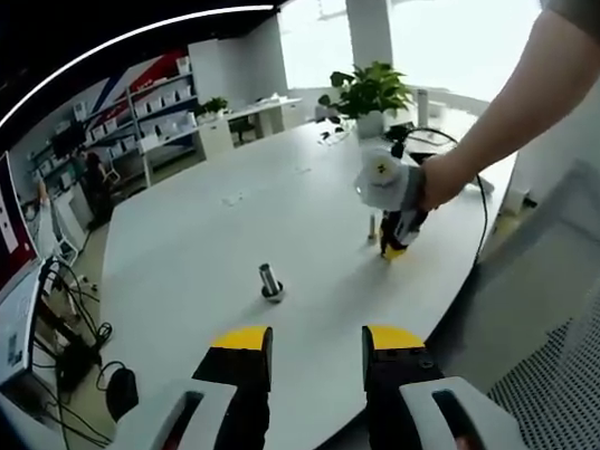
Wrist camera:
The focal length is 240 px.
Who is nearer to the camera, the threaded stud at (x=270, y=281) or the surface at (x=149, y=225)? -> Of the threaded stud at (x=270, y=281) and the surface at (x=149, y=225), the camera is closer to the threaded stud at (x=270, y=281).
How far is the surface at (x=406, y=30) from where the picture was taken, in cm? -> Measured from the camera, the surface at (x=406, y=30) is 182cm away.
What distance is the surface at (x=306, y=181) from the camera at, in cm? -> From the lens, the surface at (x=306, y=181) is about 69cm away.
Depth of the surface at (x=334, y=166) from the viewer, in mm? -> The surface at (x=334, y=166) sits 748mm from the camera.
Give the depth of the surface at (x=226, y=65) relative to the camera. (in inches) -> The surface at (x=226, y=65) is at a depth of 177in.
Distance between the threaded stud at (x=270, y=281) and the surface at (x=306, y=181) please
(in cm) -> As the crow flies, the threaded stud at (x=270, y=281) to the surface at (x=306, y=181) is 42cm.
